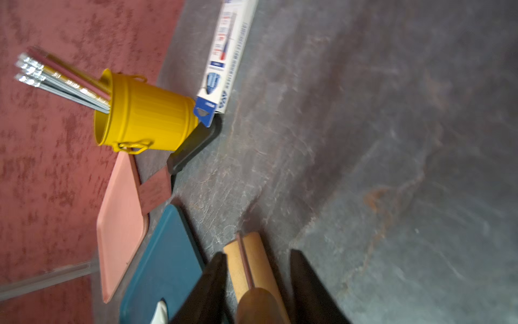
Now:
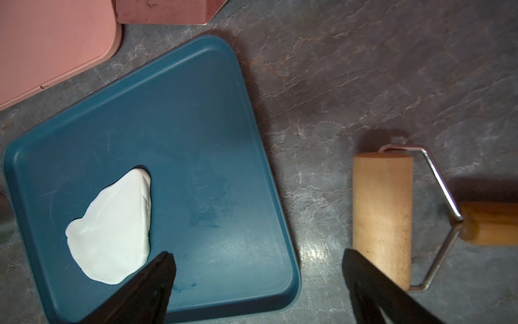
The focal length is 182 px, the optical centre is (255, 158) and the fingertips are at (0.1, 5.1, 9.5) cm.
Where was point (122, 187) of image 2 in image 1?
[155, 319]
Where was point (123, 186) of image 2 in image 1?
[155, 319]
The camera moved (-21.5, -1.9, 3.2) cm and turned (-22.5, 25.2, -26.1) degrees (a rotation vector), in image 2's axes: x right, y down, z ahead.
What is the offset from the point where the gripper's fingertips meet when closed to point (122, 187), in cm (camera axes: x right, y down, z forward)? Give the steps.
Match in image 1: (155, 319)
Lens distortion: small
With the camera's turn undone = (155, 319) rotated by (22.5, -25.2, 26.1) degrees = (-18, 180)
Shift in x = -18 - 122 = -140 px
Pixels from centre = -18 - 255 = -273 px
Depth = (focal length × move right - pixels from centre × move ahead) / shift = (182 × (-21.5) - (-273) × 3.2) / (-140) = (-3913 - (-873.6)) / (-140) = -3039.4 / (-140) = 21.7 cm
Right of the camera ≈ -15.9 cm
Down from the camera ≈ 3.3 cm
Offset = (right, down, depth) - fingertips = (-15.9, 3.3, 21.7) - (0.1, 5.1, 9.5) = (-16.0, -1.8, 12.2) cm
Would closing now pinch that exact spot? no
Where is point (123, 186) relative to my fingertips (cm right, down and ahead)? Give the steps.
Match in image 1: (155, 319)
Lens distortion: small
With the camera's turn undone = (155, 319) rotated by (22.5, -25.2, 26.1) degrees = (-18, 180)
Shift in x = -18 - 123 = -141 px
Pixels from centre = -18 - 255 = -273 px
Depth = (focal length × move right - pixels from centre × move ahead) / shift = (182 × (-21.5) - (-273) × 3.2) / (-141) = (-3913 - (-873.6)) / (-141) = -3039.4 / (-141) = 21.6 cm
Right of the camera ≈ -15.8 cm
Down from the camera ≈ 3.1 cm
Offset = (right, down, depth) - fingertips = (-15.8, 3.1, 21.6) - (0.1, 5.1, 9.5) = (-15.9, -2.0, 12.1) cm
Would closing now pinch that exact spot? no
